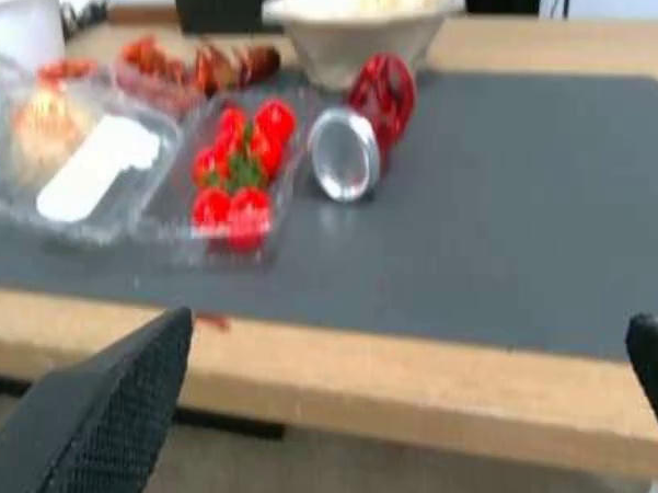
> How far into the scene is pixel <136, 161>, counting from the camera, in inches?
16.3
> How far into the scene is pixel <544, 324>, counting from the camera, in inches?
10.2
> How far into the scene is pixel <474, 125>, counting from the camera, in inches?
18.3
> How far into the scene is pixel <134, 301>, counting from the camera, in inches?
12.4
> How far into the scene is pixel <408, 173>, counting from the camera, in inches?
15.8
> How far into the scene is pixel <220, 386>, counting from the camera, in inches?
10.3
